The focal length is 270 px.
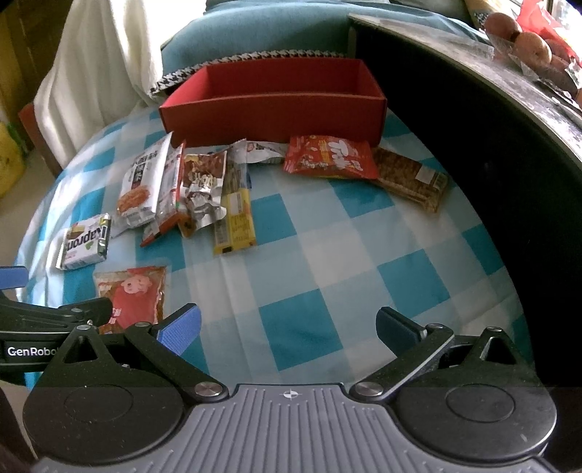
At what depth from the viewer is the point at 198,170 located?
27.6 cm

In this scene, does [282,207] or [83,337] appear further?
[282,207]

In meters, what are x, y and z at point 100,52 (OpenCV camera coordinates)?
(-0.357, -0.359, 0.310)

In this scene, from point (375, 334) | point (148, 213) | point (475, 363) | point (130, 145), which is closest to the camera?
point (475, 363)

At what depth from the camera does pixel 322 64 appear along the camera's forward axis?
384mm

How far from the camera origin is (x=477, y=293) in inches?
9.10

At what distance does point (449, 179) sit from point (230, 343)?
32.3 centimetres

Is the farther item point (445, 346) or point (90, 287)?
point (90, 287)

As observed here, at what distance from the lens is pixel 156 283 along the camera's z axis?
228mm

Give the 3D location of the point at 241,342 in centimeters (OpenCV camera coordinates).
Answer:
(-4.3, 8.3, 21.8)

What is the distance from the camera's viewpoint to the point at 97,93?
38.1 cm

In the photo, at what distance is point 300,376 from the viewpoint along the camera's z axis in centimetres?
20.4

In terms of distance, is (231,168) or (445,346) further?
(231,168)

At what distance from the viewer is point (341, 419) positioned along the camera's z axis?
47 millimetres

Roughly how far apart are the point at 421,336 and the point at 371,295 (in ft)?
0.51

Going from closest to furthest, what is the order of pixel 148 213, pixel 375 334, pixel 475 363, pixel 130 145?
pixel 475 363 < pixel 375 334 < pixel 148 213 < pixel 130 145

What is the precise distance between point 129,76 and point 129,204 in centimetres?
31.4

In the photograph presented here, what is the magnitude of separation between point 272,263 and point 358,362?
0.12 metres

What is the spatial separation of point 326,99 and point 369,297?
0.717ft

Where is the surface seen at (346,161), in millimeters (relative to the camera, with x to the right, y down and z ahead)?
(63, -96, 297)

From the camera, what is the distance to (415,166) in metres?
0.30

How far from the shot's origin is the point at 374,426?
0.143ft

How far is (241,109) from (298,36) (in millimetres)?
249
